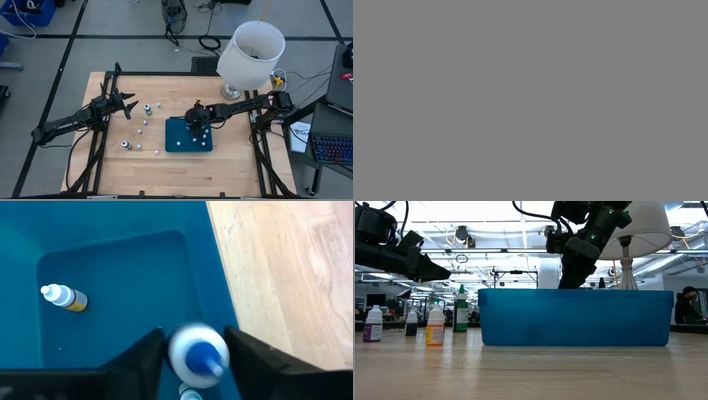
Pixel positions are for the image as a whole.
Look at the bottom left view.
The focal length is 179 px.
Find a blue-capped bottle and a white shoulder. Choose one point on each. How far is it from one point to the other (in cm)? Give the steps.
Blue-capped bottle: pixel (198, 355), depth ≈ 7.7 cm
White shoulder: pixel (179, 345), depth ≈ 8.1 cm
Difference in the image plane ≈ 0.8 cm
Depth difference = 8.1 − 7.7 = 0.4 cm
Distance = √(difference in the image plane² + depth difference²) = √(0.8² + 0.4²) = 0.9 cm
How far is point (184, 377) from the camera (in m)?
0.08
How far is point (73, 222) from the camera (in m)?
0.17
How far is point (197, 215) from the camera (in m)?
0.16
